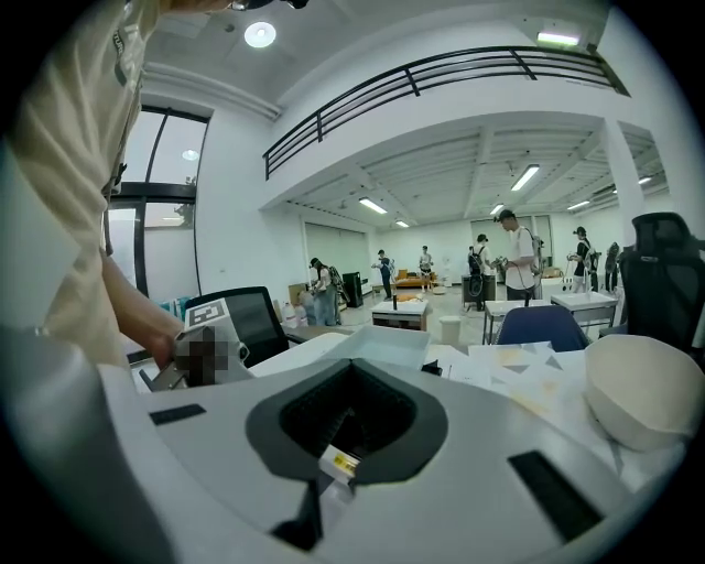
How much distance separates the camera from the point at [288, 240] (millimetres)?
3526 millimetres

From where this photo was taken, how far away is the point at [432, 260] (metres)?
5.400 metres

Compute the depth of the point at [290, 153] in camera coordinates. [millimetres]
2534 millimetres

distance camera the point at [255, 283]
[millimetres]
2915 millimetres

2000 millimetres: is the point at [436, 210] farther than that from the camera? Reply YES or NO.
YES

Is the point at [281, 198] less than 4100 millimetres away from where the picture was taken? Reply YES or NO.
YES

